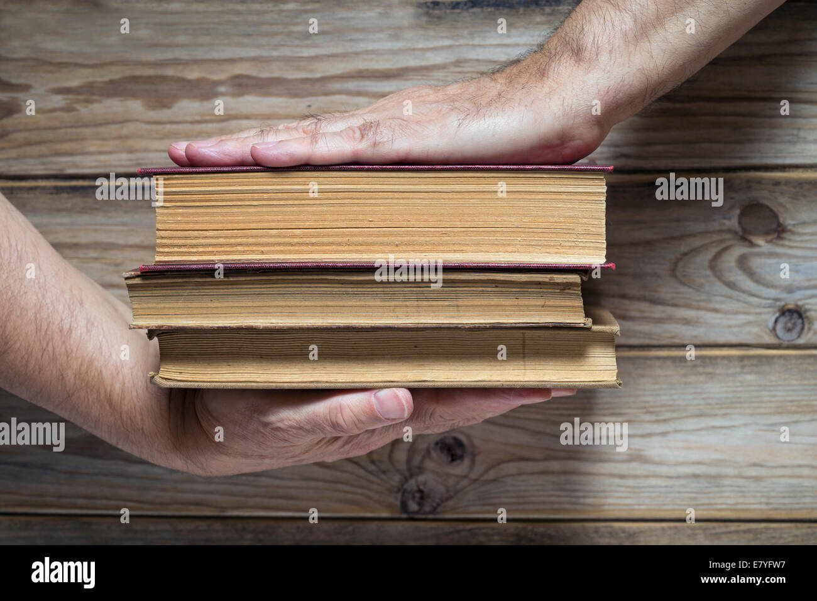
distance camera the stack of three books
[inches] 12.7
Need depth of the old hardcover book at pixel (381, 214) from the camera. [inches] 12.9
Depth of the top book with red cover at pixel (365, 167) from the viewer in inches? 12.8
